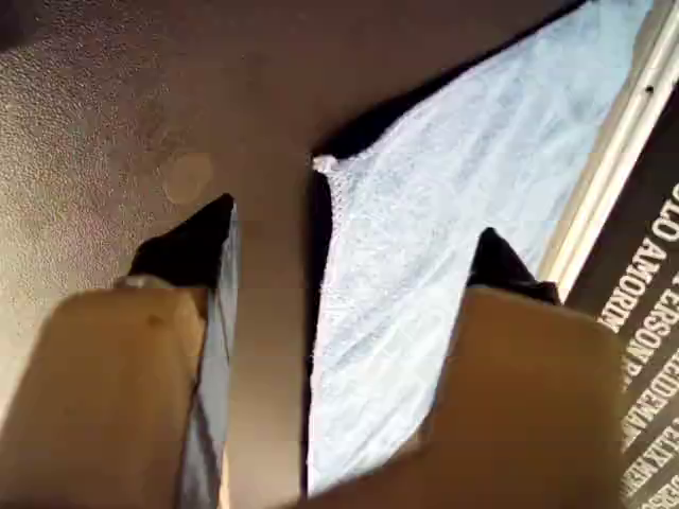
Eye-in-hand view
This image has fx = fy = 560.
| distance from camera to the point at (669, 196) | 0.560 metres |
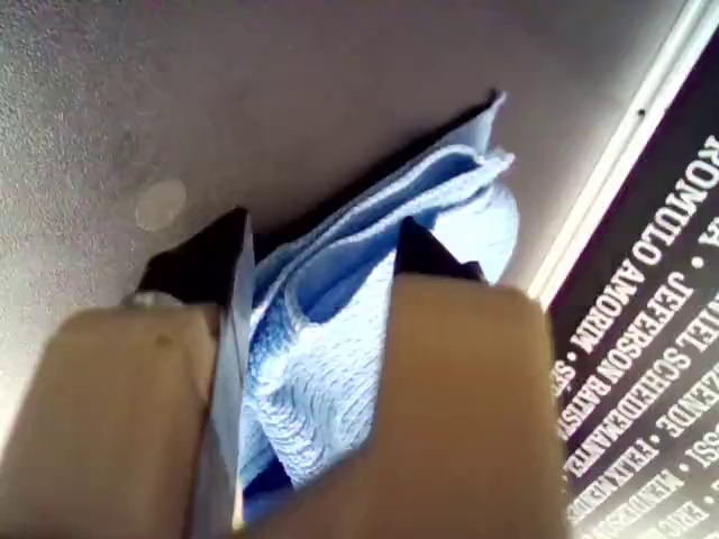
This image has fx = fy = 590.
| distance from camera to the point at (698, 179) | 0.538 metres |
